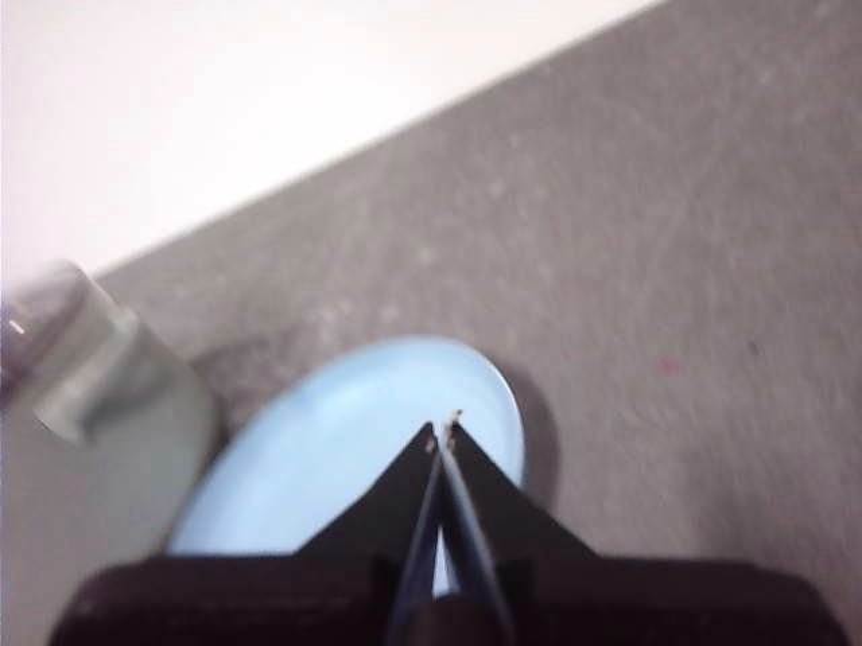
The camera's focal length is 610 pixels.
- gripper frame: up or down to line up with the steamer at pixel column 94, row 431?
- down
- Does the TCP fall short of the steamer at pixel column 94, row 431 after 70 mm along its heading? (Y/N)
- Y
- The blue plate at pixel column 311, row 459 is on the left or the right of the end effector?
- left
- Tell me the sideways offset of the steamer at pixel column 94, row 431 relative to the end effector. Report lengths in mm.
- left: 168 mm
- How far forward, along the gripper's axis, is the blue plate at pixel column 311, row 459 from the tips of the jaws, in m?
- approximately 0.185 m
